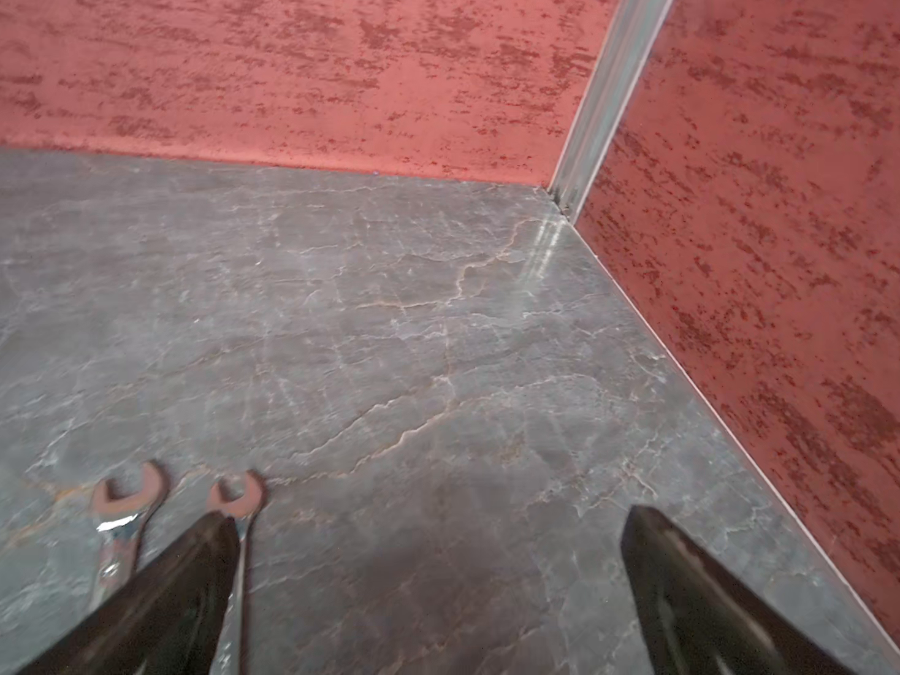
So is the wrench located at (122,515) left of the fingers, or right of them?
left
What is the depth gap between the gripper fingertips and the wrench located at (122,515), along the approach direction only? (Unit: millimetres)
54 millimetres
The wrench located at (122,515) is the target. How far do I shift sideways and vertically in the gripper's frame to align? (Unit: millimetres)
128 millimetres to the left, 65 millimetres down
